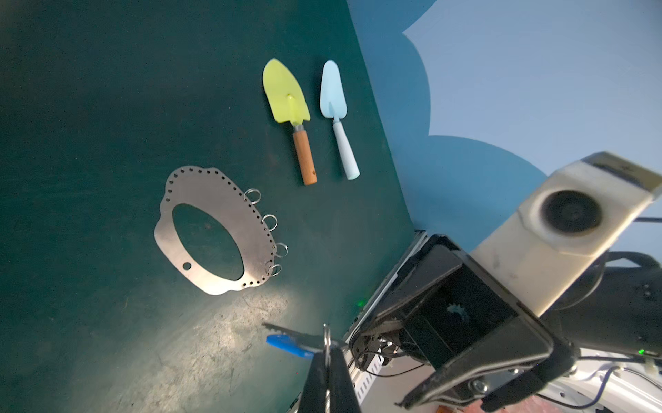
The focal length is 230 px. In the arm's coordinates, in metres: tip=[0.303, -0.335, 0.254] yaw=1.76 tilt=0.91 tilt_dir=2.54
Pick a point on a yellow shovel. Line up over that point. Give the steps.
Yellow shovel: at (283, 92)
Going straight down, the gripper lands at: (184, 295)
Offset right in the image ≈ 0.118 m
Offset up in the image ≈ 0.285 m
Image right, in the arm's axes = (cos(yaw), sin(yaw)) = (cos(1.76), sin(1.76)) = (-0.188, 0.982)
Image up, in the arm's axes = (-sin(yaw), cos(yaw)) = (-0.982, -0.188)
Move = offset right · image right + offset up · image up = 0.118 · (-0.188, 0.982) + 0.285 · (-0.982, -0.188) = (-0.302, 0.062) m
Target = tip + move = (0.303, -0.335) + (-0.302, 0.062) = (0.001, -0.273) m
Distance to move = √((-0.302)² + 0.062²) = 0.308 m
Lined up already (within 0.02 m)? 0.308 ≥ 0.02, so no
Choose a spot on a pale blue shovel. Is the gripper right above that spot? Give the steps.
Pale blue shovel: at (332, 96)
Going straight down, the gripper lands at: (184, 295)
Offset right in the image ≈ 0.217 m
Offset up in the image ≈ 0.320 m
Image right, in the arm's axes = (cos(yaw), sin(yaw)) = (cos(1.76), sin(1.76)) = (-0.188, 0.982)
Image up, in the arm's axes = (-sin(yaw), cos(yaw)) = (-0.982, -0.188)
Move = offset right · image right + offset up · image up = 0.217 · (-0.188, 0.982) + 0.320 · (-0.982, -0.188) = (-0.355, 0.153) m
Target = tip + move = (0.303, -0.335) + (-0.355, 0.153) = (-0.052, -0.182) m
Distance to move = √((-0.355)² + 0.153²) = 0.387 m
Lined up (within 0.02 m)? 0.387 ≥ 0.02, so no
